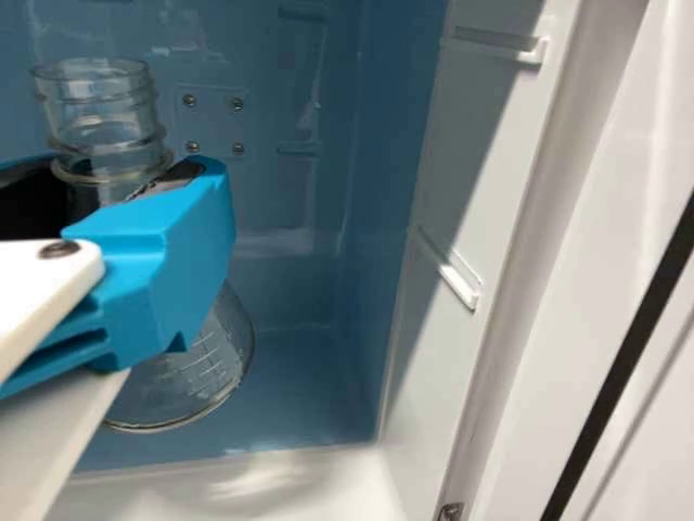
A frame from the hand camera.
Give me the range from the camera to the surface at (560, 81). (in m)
0.141m
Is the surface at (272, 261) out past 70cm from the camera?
no
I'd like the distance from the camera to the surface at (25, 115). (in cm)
28.0cm
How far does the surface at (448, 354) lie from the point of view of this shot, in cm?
21.1cm
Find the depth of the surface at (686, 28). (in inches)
4.7in
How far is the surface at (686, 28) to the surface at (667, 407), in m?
0.107m
